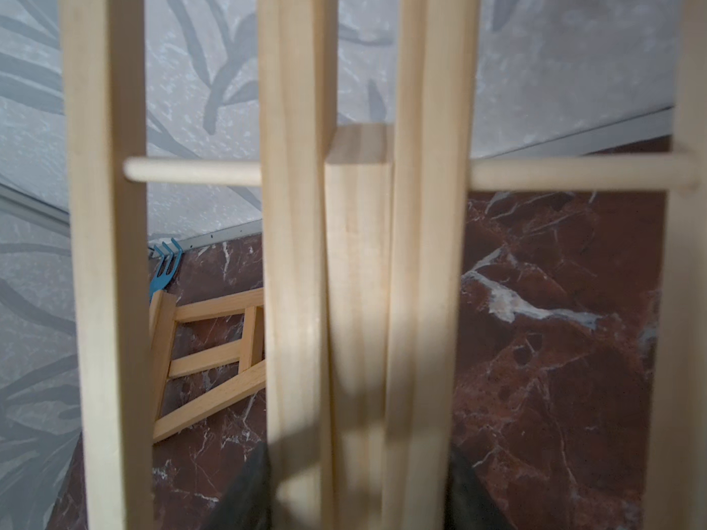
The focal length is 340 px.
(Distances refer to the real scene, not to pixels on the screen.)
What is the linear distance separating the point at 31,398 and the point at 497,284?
753 millimetres

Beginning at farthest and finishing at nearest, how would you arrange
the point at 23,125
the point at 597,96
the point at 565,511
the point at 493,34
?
1. the point at 23,125
2. the point at 597,96
3. the point at 493,34
4. the point at 565,511

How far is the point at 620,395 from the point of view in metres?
0.187

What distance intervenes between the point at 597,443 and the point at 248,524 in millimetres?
197

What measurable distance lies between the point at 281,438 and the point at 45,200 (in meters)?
0.726

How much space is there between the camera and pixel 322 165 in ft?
0.219

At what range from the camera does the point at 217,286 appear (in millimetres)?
477

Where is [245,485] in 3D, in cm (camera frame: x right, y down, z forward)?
(-2.4, 4.6, 7.7)

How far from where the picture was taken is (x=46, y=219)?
0.587 metres

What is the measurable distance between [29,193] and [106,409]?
69.0 cm

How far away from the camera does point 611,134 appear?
237mm

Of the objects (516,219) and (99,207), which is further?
(516,219)

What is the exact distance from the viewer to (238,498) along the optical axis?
0.073m

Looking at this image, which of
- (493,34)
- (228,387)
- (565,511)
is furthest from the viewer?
(228,387)

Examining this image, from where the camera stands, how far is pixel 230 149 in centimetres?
37.6

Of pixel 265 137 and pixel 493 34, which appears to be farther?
pixel 493 34

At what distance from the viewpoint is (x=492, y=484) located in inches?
8.15

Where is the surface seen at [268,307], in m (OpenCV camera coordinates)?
(-0.017, 0.008, 0.069)

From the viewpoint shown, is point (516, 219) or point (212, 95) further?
point (212, 95)

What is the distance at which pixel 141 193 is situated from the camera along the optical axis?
77 mm

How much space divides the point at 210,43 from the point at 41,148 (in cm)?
33.4

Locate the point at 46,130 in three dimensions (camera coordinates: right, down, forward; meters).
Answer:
(-0.359, -0.147, 0.398)

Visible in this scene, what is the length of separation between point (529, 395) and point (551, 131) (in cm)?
19.1
